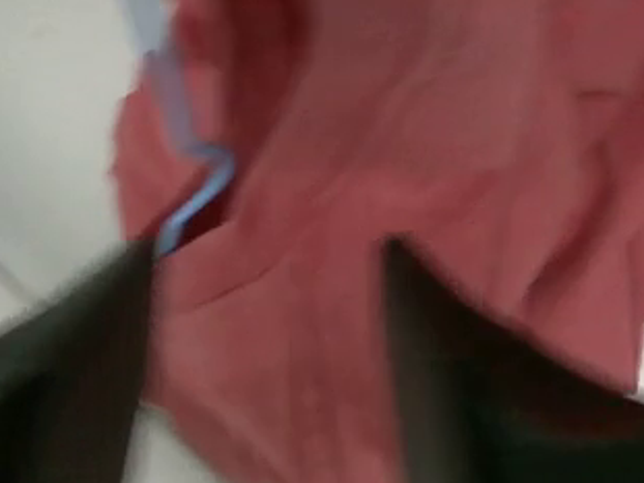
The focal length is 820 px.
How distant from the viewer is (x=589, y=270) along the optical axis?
0.863ft

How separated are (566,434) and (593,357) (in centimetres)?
22.8

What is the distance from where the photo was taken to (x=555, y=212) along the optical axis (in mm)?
254

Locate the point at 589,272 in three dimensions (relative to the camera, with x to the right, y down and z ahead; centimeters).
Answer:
(8.4, 0.9, 26.3)

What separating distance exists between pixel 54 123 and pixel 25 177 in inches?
1.32

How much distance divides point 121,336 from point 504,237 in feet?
0.53

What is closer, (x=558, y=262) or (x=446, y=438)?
(x=446, y=438)

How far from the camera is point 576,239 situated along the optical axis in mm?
263

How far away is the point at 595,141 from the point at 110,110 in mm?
217

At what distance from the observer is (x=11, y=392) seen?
0.264 ft

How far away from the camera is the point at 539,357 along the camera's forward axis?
0.09m

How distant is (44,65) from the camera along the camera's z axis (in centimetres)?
38.0

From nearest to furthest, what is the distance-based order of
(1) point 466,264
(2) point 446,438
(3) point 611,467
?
(3) point 611,467, (2) point 446,438, (1) point 466,264

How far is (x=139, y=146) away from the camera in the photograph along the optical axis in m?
0.35

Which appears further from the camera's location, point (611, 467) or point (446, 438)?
point (446, 438)

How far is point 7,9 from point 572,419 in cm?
38.0

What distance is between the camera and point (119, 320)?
4.63 inches

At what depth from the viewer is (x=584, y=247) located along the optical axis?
0.861 ft

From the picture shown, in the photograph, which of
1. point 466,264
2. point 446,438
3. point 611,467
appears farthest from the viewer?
point 466,264

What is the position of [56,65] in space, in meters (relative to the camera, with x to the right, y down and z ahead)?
(-0.126, -0.083, 0.377)

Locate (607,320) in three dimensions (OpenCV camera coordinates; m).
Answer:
(0.093, 0.025, 0.274)

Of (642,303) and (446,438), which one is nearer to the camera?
(446,438)
